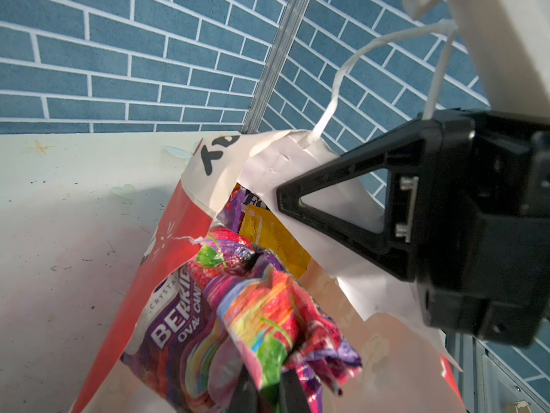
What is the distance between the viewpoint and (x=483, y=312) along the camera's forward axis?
0.076m

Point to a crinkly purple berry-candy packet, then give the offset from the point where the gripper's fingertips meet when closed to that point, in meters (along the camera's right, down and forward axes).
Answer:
(191,332), offset (-0.035, -0.003, 0.014)

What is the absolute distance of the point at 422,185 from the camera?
94mm

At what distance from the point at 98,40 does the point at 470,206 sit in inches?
20.22

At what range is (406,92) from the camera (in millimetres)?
508

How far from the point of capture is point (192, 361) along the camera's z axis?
98 mm

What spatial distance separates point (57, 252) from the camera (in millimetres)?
259

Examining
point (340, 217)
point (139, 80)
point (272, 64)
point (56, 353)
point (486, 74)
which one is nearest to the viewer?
point (486, 74)

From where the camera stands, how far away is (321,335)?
0.081 metres

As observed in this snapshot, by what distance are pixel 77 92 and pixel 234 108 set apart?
369mm

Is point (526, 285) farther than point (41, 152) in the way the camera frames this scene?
No

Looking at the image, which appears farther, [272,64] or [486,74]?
[272,64]

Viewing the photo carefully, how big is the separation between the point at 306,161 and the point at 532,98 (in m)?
0.081

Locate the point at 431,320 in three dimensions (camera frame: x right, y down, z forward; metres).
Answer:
(0.058, 0.040, 0.085)

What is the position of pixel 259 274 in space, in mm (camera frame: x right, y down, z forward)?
(-7, 29, 103)

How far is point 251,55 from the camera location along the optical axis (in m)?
0.610

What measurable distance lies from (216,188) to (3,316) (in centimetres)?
26.9

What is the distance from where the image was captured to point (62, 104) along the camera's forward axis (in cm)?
38.7
